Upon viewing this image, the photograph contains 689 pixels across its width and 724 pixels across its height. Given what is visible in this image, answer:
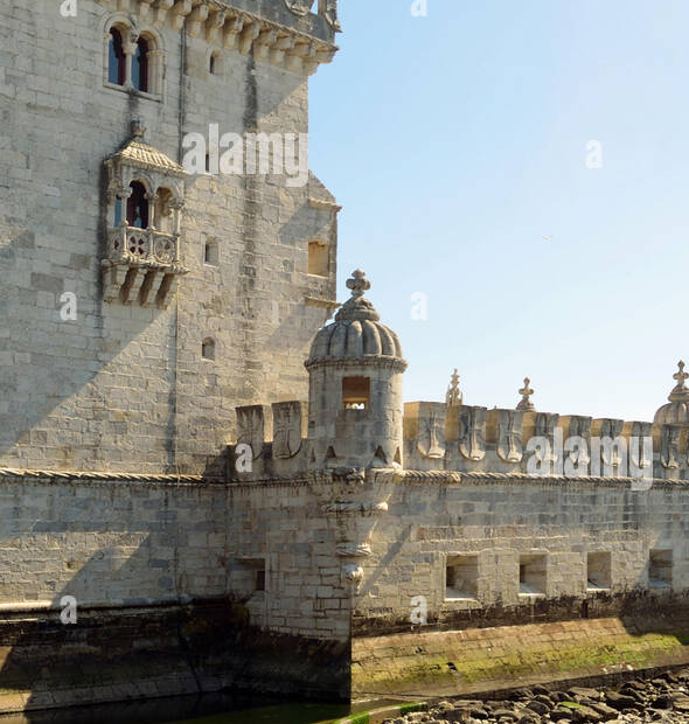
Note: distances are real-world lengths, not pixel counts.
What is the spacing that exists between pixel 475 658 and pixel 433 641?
137cm

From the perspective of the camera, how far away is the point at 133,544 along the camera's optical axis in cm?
3042

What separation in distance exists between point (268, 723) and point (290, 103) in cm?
1545

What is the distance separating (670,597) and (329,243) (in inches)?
524

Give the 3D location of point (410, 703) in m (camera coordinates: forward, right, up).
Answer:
(29.60, 1.30, -6.87)

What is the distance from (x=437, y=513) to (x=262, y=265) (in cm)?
725

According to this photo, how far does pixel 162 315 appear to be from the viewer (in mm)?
31349

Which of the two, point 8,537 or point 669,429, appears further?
point 669,429

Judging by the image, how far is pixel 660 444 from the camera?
39674 mm

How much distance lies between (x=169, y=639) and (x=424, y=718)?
607cm

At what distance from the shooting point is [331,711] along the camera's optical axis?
28.7 meters

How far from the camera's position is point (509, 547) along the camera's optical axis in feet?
112

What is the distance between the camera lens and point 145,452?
30.8 meters

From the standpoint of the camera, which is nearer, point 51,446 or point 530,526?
point 51,446

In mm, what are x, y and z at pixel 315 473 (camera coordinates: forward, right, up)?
(29417, -608, -2270)

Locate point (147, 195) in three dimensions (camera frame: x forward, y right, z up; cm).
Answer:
(3096, -438, 370)

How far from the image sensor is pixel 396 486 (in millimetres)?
31077

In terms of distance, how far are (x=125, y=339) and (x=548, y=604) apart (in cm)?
1229

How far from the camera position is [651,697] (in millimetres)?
32403

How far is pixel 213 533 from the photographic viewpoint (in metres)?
32.2

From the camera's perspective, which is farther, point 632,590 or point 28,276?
point 632,590
